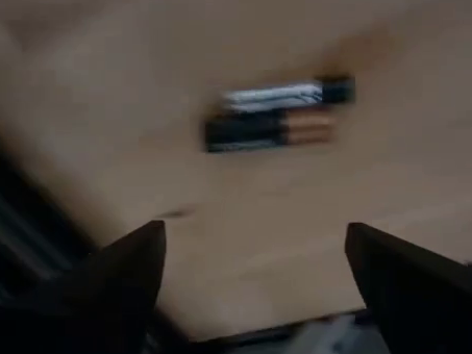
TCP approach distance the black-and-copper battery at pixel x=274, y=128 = 3.3 centimetres.
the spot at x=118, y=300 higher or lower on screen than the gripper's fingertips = Lower.
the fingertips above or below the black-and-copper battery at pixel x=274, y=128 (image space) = Below.
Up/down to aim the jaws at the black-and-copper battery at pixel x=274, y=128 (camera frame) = Up.
